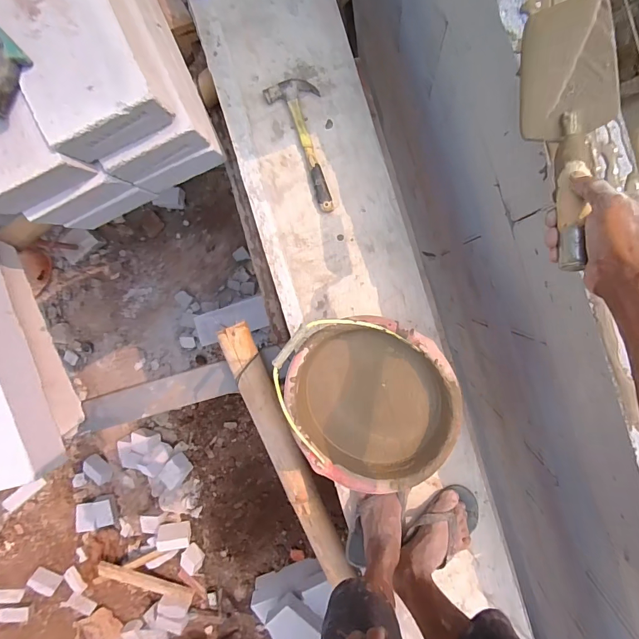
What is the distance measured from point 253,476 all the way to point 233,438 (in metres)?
0.25

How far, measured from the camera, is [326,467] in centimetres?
62.4

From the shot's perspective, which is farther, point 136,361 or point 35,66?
point 136,361

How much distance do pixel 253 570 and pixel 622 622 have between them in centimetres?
206.1

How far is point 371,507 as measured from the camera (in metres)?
0.76

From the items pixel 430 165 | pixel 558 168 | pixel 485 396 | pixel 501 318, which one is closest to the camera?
pixel 558 168

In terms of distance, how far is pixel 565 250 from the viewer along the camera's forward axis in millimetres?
363

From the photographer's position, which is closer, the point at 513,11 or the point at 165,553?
the point at 513,11

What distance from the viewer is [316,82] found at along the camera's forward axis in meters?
0.78

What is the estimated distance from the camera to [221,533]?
92.16 inches

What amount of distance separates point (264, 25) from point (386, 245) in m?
0.51

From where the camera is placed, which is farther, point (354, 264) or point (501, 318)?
point (501, 318)

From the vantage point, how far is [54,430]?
0.93 metres

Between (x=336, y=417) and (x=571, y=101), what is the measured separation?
1.812 feet

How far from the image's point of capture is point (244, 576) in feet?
7.78

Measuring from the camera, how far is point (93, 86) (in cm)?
63.1

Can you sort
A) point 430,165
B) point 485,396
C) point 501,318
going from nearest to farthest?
point 501,318, point 430,165, point 485,396

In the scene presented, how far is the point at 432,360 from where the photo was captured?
61.0cm

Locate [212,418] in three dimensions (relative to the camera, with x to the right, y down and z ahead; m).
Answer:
(-0.642, 0.600, 2.395)

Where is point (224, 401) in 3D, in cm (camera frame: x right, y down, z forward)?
(-57.7, 50.0, 241.3)

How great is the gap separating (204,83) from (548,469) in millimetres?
1204

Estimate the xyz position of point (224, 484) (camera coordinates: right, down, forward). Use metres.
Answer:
(-0.550, 0.972, 2.326)

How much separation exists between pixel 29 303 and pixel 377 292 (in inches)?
33.11
